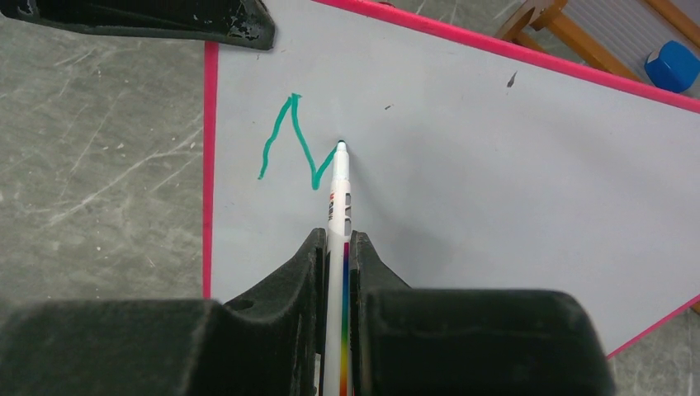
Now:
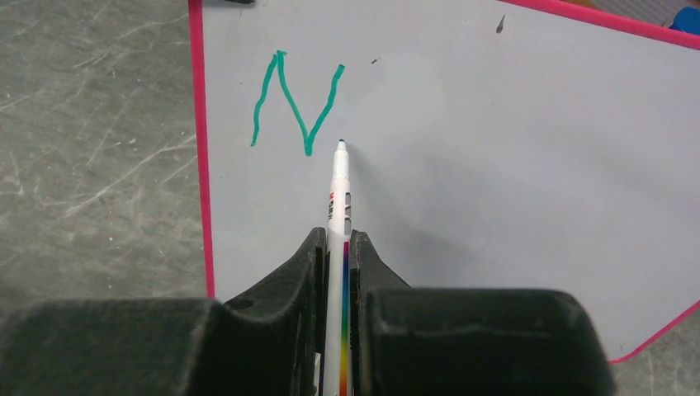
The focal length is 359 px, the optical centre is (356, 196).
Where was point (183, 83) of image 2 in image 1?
[174, 86]
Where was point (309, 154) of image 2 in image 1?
[315, 188]
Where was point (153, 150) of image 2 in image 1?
[142, 156]
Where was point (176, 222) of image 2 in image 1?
[167, 231]
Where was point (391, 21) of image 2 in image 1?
[408, 72]
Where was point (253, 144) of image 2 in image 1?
[260, 178]
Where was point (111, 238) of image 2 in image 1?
[98, 248]
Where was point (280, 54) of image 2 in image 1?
[294, 96]
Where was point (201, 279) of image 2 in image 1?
[193, 289]
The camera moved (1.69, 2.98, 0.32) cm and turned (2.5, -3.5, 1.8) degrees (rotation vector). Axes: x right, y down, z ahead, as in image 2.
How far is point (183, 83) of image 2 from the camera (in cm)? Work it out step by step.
In image 1: (174, 86)
Lens distortion: small
Corrected for the turn = (174, 86) rotated by (-2.5, 3.5, -1.8) degrees = (200, 111)
Disparity in y = 111 - 83 = 28 px
Pixels from centre = 111 - 196 = -85 px
Depth = (focal length * move down - pixels from centre * move ahead) / disparity = (359 * 2.98 - (-85) * 0.32) / 28 = (1069.82 - (-27.2)) / 28 = 1097.02 / 28 = 39.2 cm
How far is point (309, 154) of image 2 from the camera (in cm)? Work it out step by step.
In image 1: (315, 188)
Lens distortion: small
Corrected for the turn = (315, 188) rotated by (-2.5, 3.5, -1.8) degrees = (337, 205)
Disparity in y = 205 - 154 = 51 px
Pixels from centre = 205 - 196 = 9 px
Depth = (focal length * move down - pixels from centre * move ahead) / disparity = (359 * 2.98 - 9 * 0.32) / 51 = (1069.82 - 2.88) / 51 = 1066.94 / 51 = 20.9 cm
